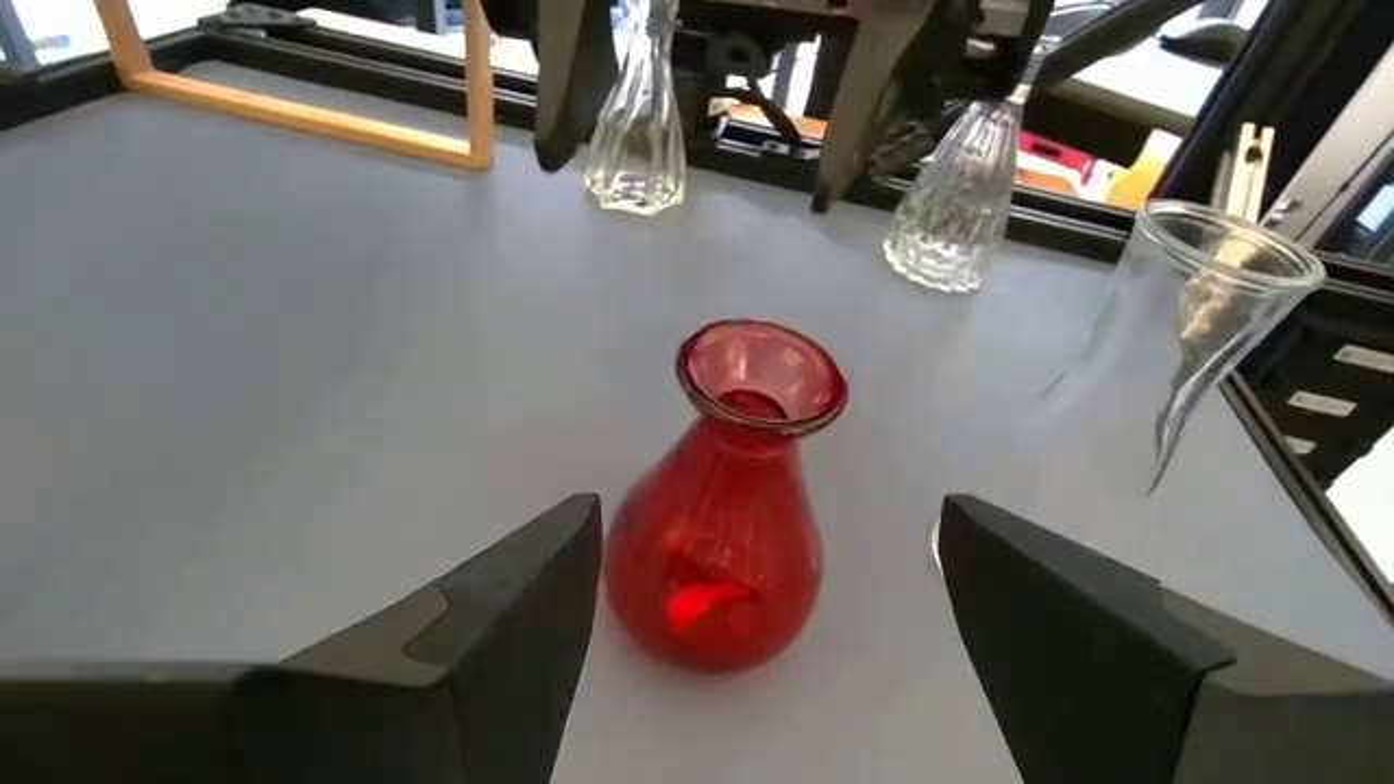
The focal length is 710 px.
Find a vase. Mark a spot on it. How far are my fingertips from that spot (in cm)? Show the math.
Where the fingertips would meet: pixel (768, 522), depth ≈ 11.0 cm
Vase: pixel (719, 523), depth ≈ 17.6 cm
Forward = object depth − fingertip depth = 17.6 − 11.0 = 6.6 cm
Right of the fingertips ≈ -0.6 cm
Down from the fingertips ≈ 1.2 cm
Total distance = √(forward² + right² + down²) = √(6.6² + (-0.6)² + 1.2²) = 6.7 cm
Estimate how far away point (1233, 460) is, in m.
0.354
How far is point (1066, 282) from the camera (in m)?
0.479
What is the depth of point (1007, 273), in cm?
47.5
